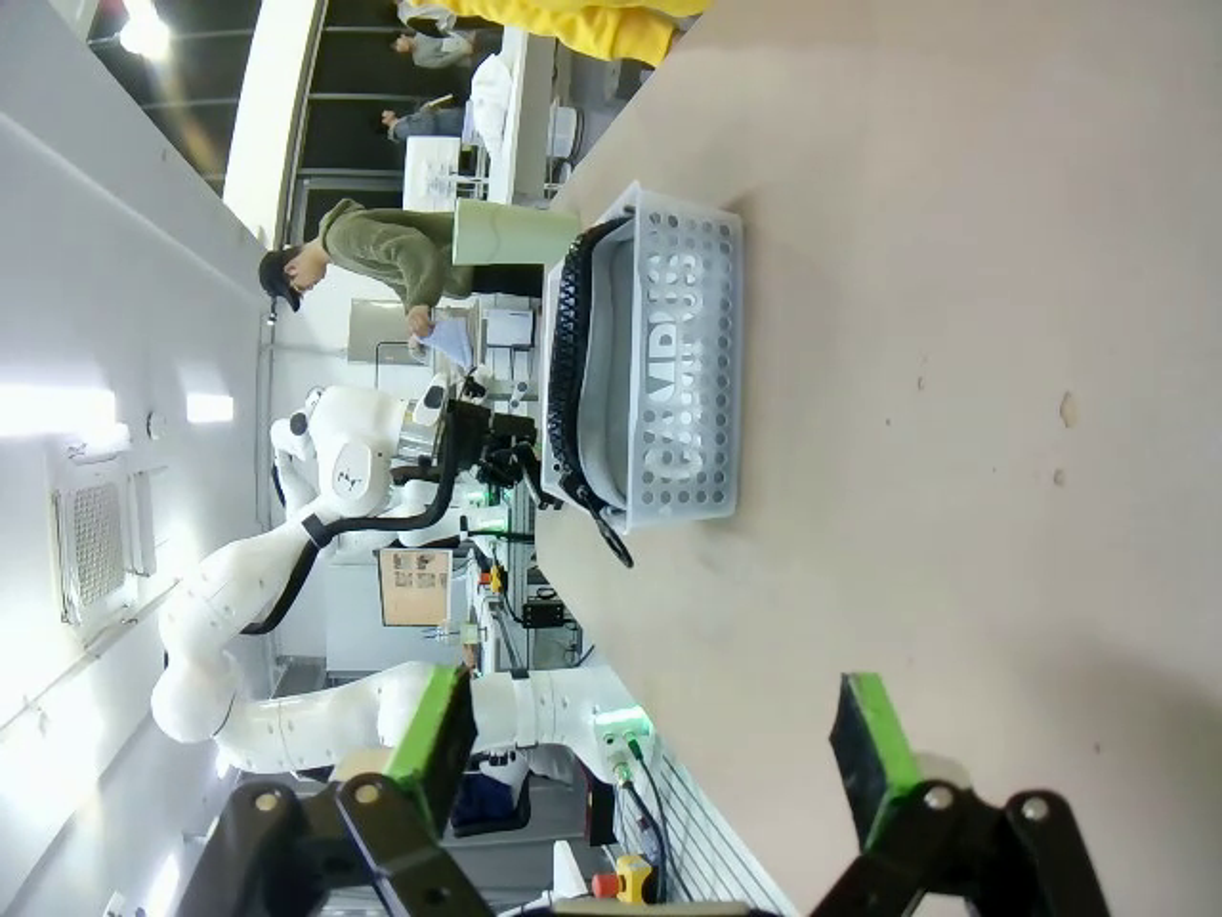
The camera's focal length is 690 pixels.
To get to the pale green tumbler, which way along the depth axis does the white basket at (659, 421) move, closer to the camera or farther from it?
Farther.
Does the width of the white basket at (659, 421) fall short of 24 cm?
Yes.
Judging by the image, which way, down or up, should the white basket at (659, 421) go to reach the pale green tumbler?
Up.
